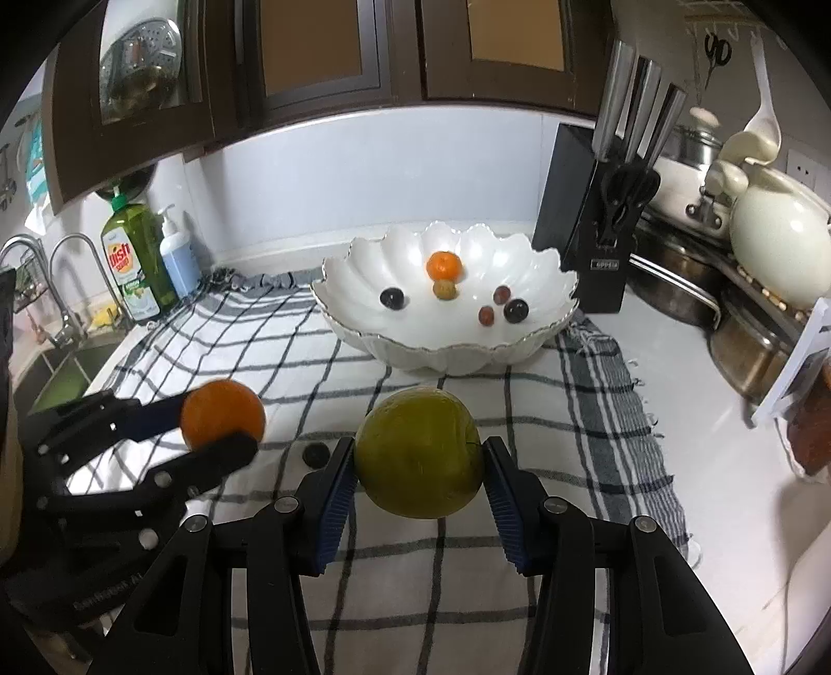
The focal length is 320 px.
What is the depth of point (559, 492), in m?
0.202
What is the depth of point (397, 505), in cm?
9.9
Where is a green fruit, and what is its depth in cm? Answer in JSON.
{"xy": [419, 450], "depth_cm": 9.6}
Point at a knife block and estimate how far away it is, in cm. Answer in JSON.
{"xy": [582, 249], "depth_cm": 32.2}
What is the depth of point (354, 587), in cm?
16.1
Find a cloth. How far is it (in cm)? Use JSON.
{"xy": [520, 416], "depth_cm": 25.9}
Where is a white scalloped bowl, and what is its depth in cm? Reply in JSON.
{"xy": [520, 249], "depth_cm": 39.1}
